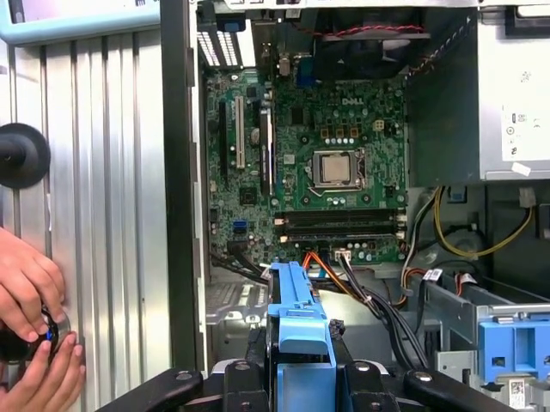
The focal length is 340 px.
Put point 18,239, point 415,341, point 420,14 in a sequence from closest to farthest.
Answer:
point 420,14
point 415,341
point 18,239

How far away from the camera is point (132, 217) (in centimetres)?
43.9

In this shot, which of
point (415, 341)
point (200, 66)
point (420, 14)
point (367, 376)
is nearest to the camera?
point (367, 376)

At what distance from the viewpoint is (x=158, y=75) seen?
1.430 feet

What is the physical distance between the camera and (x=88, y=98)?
0.434 meters

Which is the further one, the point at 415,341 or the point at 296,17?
the point at 415,341

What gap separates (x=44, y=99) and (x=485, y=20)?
0.498 metres

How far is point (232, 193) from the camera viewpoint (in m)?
0.419

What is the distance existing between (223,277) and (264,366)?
1.057ft

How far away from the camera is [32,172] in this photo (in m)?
0.430

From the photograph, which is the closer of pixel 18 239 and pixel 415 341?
pixel 415 341

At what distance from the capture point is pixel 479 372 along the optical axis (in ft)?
0.918

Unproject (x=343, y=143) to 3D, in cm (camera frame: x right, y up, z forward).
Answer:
(8.4, 8.2, 41.9)

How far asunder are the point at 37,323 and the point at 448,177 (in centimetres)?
48.7

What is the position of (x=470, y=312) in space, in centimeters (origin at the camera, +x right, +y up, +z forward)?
(16.8, -8.9, 28.9)

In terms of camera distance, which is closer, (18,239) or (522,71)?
(522,71)

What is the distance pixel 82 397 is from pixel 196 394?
45.8 cm

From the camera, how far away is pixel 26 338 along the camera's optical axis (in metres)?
0.385

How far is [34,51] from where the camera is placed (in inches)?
17.01

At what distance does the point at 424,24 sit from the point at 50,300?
49.9cm

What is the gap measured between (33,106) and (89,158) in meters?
0.099

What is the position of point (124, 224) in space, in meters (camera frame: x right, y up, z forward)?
(-0.196, -0.019, 0.439)

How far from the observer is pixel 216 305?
323mm
